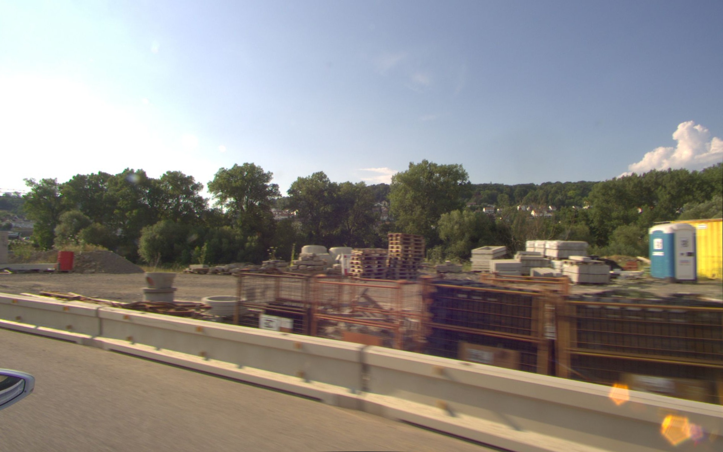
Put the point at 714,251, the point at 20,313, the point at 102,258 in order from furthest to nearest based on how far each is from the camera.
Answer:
the point at 102,258
the point at 714,251
the point at 20,313

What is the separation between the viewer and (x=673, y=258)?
14.6m

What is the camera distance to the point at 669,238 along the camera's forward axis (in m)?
14.7

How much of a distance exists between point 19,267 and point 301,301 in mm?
17509

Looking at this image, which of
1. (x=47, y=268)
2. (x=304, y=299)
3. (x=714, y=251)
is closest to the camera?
(x=304, y=299)

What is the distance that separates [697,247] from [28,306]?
799 inches

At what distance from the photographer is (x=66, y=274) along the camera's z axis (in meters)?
15.2

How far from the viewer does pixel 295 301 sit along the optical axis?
30.2ft

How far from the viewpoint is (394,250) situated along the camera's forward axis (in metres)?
14.9

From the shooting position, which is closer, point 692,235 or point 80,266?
point 692,235

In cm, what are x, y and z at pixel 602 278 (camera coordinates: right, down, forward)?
(913, 166, 1402)

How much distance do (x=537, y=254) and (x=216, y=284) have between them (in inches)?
522

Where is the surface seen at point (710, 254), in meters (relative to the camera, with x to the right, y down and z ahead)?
(15.01, 0.90, 15.95)

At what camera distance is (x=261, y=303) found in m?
8.93

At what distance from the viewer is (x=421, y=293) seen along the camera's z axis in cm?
1071

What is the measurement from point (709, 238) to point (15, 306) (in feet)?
75.1

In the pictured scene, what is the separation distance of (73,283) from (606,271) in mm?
19002

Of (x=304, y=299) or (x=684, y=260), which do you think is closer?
(x=304, y=299)

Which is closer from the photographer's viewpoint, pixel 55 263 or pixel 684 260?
pixel 684 260

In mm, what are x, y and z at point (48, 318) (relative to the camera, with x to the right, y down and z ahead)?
(-4682, 1233, 5518)

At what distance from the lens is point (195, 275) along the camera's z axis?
15.0m

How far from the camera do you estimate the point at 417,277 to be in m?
14.8

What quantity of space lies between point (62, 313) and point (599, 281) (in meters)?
15.9
